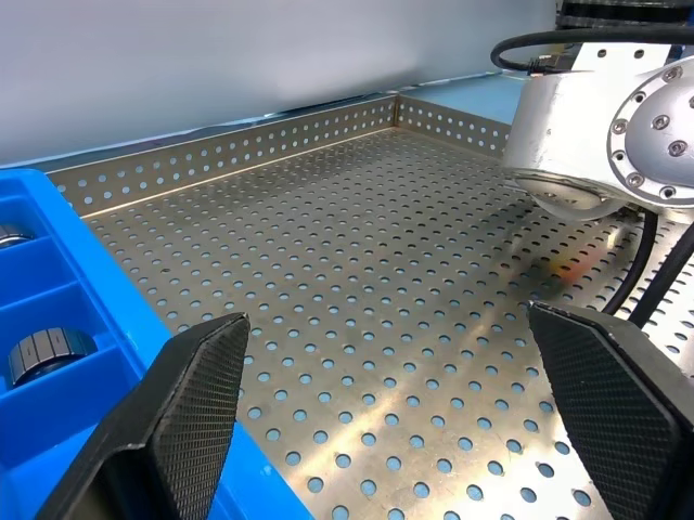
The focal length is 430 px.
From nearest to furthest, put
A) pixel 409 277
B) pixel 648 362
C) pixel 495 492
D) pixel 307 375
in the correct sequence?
1. pixel 648 362
2. pixel 495 492
3. pixel 307 375
4. pixel 409 277

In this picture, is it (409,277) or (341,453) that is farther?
(409,277)

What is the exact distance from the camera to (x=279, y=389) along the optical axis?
0.220 metres

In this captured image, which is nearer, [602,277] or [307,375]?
[307,375]

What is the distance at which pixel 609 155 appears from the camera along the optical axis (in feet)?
0.685

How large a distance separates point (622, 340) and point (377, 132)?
0.509 metres

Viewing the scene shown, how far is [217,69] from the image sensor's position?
49.7 cm

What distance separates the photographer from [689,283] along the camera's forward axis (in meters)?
0.303

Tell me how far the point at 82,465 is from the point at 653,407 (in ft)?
0.271

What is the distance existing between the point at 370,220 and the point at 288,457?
0.217 m

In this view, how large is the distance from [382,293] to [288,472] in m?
0.134

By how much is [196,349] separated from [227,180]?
37.0 centimetres

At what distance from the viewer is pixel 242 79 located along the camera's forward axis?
0.526m

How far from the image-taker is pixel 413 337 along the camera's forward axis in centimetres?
25.3

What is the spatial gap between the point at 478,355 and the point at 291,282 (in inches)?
5.12

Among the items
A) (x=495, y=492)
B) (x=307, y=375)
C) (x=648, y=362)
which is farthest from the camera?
(x=307, y=375)

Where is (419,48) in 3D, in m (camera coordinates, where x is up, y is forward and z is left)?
(0.360, 0.702, -0.117)

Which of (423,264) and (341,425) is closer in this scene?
(341,425)

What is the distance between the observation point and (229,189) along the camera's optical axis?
1.337 ft

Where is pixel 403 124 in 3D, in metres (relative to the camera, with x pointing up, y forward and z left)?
(0.186, 0.562, -0.073)

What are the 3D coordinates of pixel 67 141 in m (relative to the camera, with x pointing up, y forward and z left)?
(0.127, 0.431, 0.289)

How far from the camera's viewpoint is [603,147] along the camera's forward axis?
0.211 meters

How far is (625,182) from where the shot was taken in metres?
0.206
